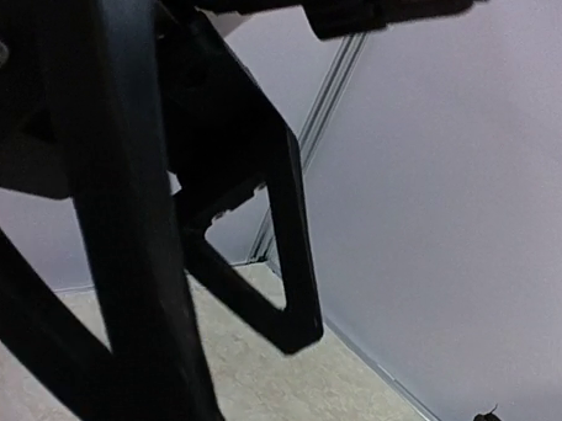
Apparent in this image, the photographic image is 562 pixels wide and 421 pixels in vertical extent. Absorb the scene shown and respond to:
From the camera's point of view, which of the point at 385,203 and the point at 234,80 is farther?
the point at 385,203

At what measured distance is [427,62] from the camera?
2.191ft

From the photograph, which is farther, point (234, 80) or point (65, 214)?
point (65, 214)

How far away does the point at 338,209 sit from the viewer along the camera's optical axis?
0.812 m

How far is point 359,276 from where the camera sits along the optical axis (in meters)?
0.779

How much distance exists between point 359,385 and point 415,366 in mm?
115

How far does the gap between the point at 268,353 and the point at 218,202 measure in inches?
22.52

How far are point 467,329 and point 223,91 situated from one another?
2.116 feet

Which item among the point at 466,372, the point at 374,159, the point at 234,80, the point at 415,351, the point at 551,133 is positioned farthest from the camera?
the point at 374,159

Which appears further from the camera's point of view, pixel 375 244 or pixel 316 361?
pixel 375 244

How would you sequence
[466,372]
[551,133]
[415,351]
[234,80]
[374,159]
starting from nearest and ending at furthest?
[234,80]
[551,133]
[466,372]
[415,351]
[374,159]

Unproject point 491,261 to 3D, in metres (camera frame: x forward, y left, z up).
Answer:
(0.601, -0.330, -0.080)

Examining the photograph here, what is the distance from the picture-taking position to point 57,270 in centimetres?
61.4

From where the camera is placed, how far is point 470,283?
0.626 m

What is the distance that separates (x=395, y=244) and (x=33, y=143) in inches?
27.31

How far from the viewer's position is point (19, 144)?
8.4cm

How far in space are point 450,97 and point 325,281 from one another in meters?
0.430

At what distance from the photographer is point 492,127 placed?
59.4 cm

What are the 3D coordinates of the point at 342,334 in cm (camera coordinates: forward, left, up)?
(79.3, -11.7, -24.3)

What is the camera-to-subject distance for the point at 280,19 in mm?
643

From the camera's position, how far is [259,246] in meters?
0.953

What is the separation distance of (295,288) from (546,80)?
598mm

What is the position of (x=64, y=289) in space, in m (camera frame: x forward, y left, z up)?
(0.635, 0.365, -0.128)
